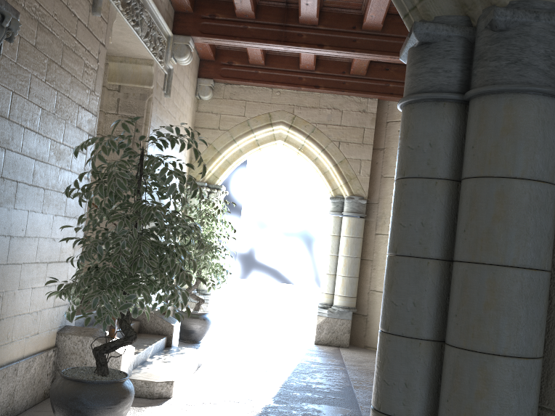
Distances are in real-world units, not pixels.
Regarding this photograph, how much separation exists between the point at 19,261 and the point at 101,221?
0.49m

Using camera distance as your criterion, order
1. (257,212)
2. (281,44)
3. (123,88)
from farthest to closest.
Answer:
(257,212) → (281,44) → (123,88)

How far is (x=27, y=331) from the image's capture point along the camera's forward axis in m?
3.49

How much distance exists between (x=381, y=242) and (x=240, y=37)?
9.70 ft

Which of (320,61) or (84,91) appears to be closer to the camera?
(84,91)

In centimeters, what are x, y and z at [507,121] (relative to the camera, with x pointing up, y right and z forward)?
(23, 61, 170)

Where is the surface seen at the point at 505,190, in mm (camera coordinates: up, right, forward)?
(46, 598, 1685)

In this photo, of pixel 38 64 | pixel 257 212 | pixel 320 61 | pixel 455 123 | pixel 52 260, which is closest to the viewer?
pixel 455 123

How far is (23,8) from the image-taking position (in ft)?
10.1

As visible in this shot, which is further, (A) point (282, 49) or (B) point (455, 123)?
(A) point (282, 49)

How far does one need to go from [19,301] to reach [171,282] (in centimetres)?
84

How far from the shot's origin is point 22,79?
3.15 metres

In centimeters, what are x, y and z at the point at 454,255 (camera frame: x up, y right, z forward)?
(-13, 50, 180)

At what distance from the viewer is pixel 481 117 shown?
5.76ft

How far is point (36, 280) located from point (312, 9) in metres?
3.40

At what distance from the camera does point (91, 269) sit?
3.17 meters

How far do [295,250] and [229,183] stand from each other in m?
1.37

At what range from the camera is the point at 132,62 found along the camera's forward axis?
556cm

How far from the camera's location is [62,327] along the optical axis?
4.01 metres

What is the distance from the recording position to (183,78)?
22.3ft

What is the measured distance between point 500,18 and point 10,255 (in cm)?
254

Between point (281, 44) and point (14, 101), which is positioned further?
point (281, 44)

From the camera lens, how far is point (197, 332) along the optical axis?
6.48 m
